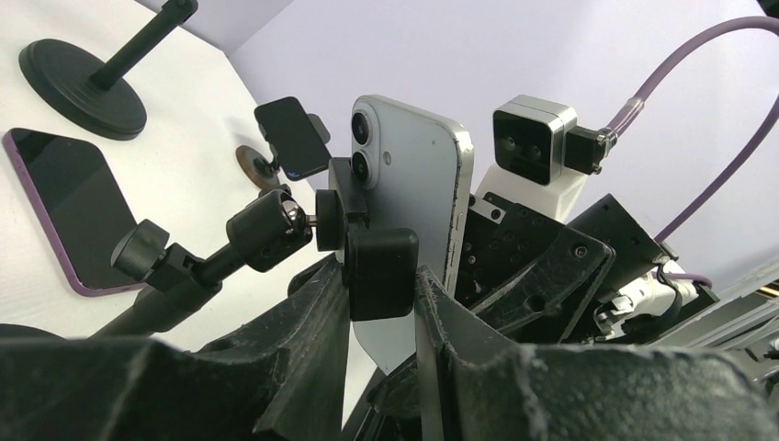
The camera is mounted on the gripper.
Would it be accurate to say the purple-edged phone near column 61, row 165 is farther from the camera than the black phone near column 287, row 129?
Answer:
No.
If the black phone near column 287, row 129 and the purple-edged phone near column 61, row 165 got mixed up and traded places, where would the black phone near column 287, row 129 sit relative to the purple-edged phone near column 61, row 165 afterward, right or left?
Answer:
Left.
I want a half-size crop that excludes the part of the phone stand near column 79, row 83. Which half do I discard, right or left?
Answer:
Left.
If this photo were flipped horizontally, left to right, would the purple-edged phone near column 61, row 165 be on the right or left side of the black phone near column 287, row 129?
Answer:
Right.
